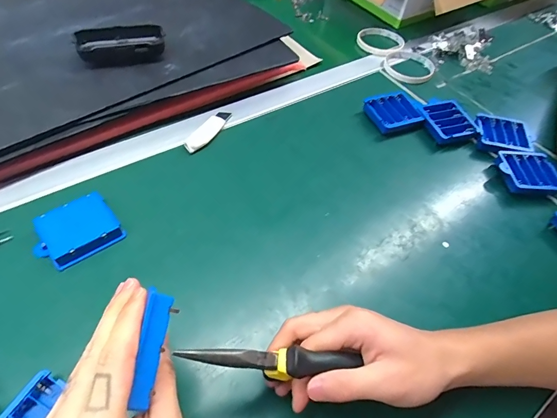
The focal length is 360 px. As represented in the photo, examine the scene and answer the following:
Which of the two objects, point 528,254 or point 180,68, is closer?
point 528,254

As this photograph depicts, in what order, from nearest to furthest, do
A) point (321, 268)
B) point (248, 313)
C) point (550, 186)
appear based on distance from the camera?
point (248, 313)
point (321, 268)
point (550, 186)

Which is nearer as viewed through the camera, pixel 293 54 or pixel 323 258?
pixel 323 258

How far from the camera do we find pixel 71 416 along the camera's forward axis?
177 millimetres

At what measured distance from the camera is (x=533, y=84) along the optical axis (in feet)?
1.805

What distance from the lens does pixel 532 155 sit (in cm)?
45.5

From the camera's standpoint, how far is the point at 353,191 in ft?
1.445

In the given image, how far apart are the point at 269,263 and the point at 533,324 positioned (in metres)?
0.235

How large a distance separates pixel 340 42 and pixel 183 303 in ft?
2.018

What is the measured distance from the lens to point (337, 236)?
1.320 feet

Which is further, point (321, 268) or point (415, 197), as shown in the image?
point (415, 197)

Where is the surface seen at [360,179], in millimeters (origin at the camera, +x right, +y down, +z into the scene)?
(102, -36, 449)

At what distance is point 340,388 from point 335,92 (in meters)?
0.432

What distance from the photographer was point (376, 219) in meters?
0.414

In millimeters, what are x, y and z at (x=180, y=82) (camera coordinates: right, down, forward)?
(-128, -165, 470)

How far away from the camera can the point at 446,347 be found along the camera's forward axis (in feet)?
0.861

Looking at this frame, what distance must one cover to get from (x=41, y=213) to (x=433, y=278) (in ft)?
1.347

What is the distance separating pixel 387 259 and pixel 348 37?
0.520 m

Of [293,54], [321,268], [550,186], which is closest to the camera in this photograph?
[321,268]

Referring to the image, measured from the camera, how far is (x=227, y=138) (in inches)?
18.14

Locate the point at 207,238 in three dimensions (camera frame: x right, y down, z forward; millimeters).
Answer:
(-76, 32, 384)

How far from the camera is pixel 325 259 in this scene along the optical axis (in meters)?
0.387

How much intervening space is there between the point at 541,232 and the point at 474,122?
16.8cm
